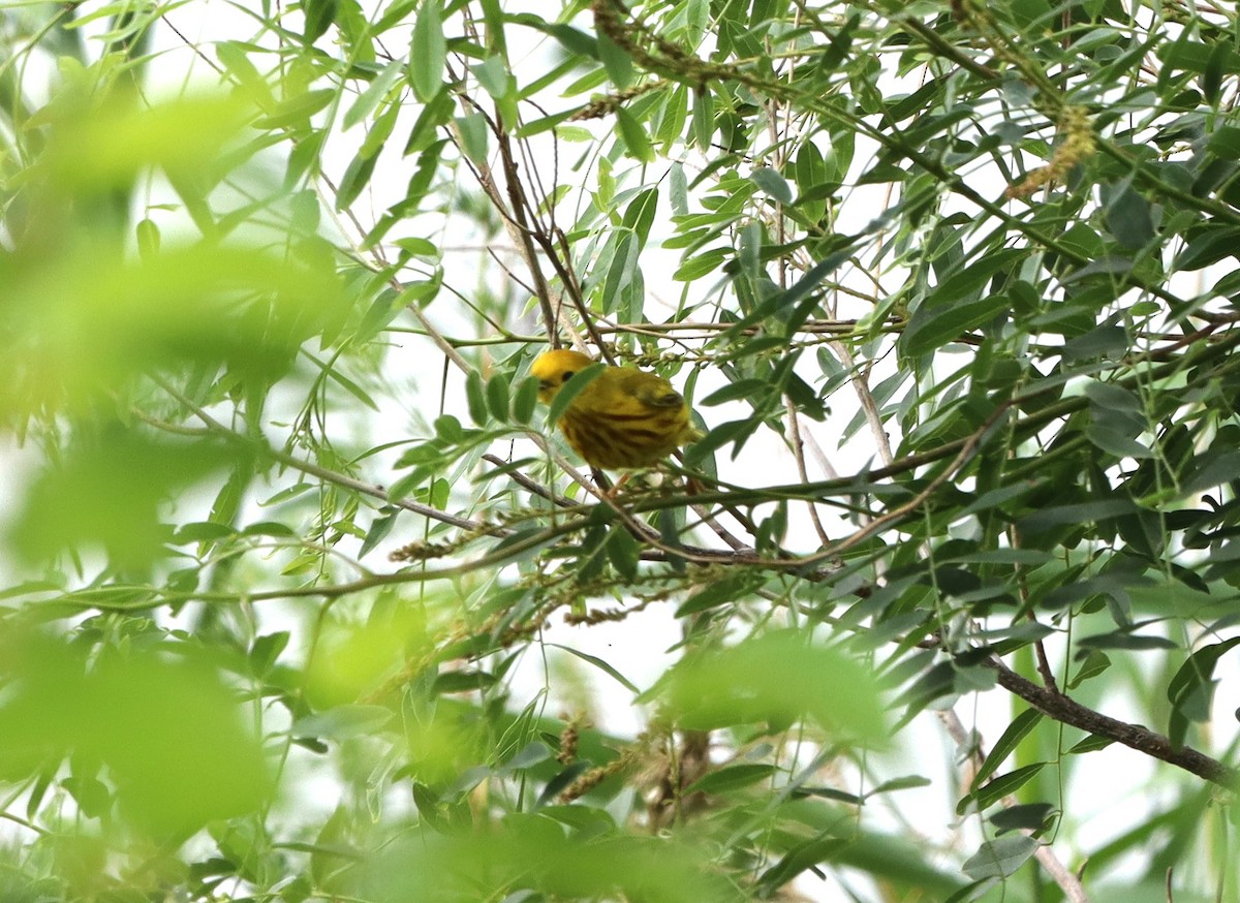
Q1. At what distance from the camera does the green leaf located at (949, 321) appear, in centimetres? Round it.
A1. Around 96 cm.

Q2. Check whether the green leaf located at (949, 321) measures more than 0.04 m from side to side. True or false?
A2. false

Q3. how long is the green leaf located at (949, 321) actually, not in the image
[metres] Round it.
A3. Somewhere around 0.06 m.

